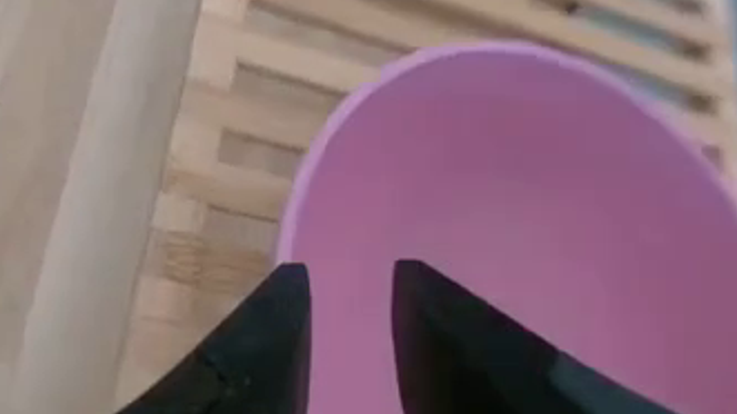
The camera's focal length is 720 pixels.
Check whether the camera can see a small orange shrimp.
no
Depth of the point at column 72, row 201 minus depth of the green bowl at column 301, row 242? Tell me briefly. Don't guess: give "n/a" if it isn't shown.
n/a
